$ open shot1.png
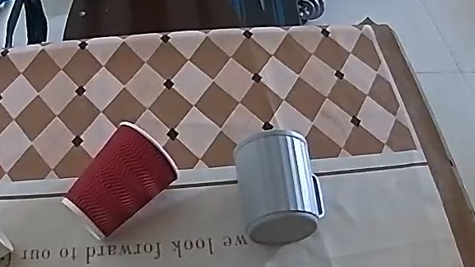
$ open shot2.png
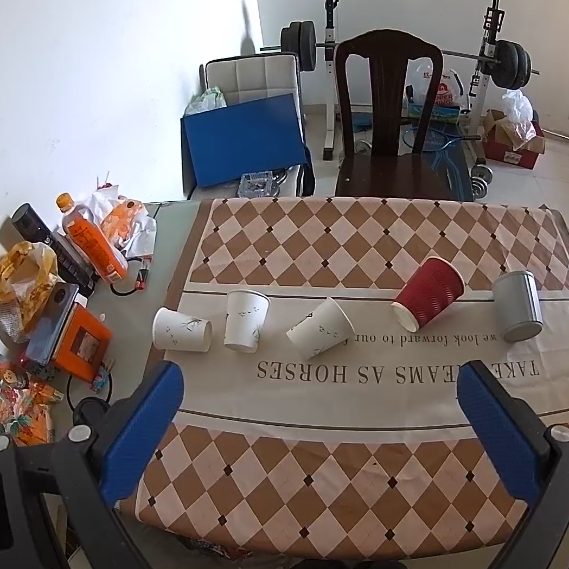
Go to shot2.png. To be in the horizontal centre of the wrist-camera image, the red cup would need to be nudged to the left.
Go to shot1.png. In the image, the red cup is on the left.
